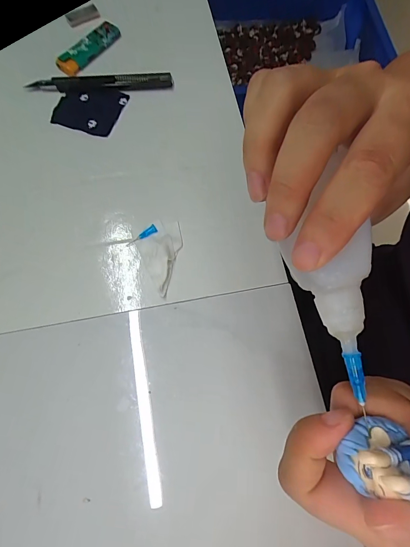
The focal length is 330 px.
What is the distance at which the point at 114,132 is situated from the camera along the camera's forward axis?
1.069 feet

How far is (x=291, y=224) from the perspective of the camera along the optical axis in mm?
120

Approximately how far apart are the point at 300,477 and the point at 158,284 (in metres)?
0.178

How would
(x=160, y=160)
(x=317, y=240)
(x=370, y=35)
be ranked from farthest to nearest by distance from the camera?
(x=370, y=35), (x=160, y=160), (x=317, y=240)

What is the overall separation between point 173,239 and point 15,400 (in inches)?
6.95

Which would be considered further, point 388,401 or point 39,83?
point 39,83

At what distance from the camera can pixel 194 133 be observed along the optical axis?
13.19 inches

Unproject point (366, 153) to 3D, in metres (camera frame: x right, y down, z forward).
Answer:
(0.053, -0.039, 0.107)

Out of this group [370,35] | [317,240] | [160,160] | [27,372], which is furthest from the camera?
[370,35]

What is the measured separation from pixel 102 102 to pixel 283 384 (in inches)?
12.62

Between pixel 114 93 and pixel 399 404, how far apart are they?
35.6 cm

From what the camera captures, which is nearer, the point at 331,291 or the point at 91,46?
the point at 331,291

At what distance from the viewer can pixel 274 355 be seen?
26.0 cm

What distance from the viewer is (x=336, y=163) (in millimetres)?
113

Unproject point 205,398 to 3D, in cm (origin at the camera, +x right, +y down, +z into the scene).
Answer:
(0.1, 10.0, 25.9)

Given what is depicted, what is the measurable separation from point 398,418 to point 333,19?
117.8 centimetres

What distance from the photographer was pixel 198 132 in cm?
33.4

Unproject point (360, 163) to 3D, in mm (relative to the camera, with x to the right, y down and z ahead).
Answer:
(51, -36, 107)

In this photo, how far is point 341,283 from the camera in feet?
0.386

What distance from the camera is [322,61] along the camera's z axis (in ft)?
2.958

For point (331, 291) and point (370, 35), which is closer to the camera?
point (331, 291)

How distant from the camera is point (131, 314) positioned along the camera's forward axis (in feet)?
0.887

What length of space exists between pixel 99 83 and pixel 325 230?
12.75 inches
